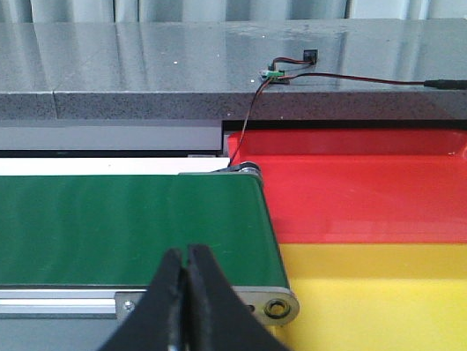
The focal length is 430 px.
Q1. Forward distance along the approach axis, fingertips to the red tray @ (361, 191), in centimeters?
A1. Approx. 36.4 centimeters.

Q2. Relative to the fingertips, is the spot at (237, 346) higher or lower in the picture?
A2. Lower.

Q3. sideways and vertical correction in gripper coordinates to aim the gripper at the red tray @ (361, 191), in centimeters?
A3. Right: 20.1 centimeters / down: 13.7 centimeters.

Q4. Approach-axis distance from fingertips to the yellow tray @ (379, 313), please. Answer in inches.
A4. Approx. 7.0 inches.

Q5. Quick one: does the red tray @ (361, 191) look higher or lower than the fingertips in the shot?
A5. Higher.

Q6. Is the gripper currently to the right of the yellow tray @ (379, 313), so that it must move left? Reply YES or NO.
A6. NO.

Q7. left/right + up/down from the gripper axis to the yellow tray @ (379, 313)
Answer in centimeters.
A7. Right: 14.7 centimeters / down: 15.6 centimeters.

